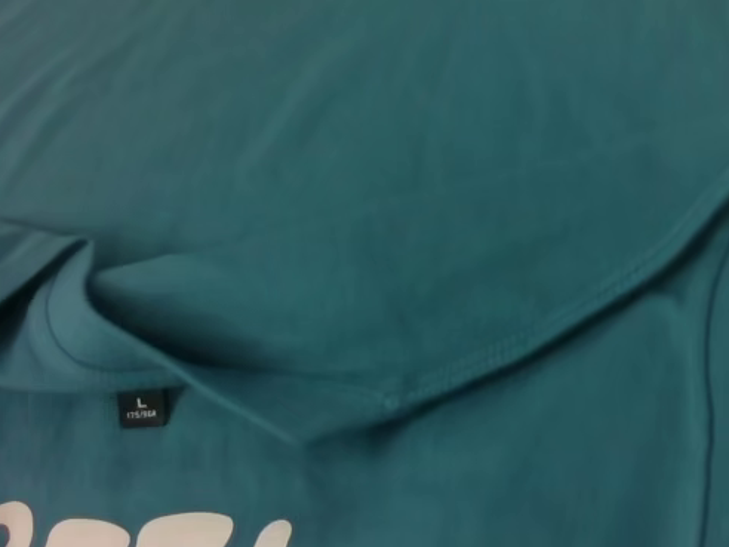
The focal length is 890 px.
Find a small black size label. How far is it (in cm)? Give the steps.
Position in the image: (147, 406)
Endpoints: (144, 390), (144, 427)
Apparent span = 427 - 390 = 37 px
Real span ≈ 1.3 cm
Distance from the camera = focal length · real span / apparent span = 890 · 1.3 / 37 = 31.3 cm
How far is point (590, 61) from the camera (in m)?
0.32
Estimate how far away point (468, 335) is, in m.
0.28
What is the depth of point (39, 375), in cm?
32.1
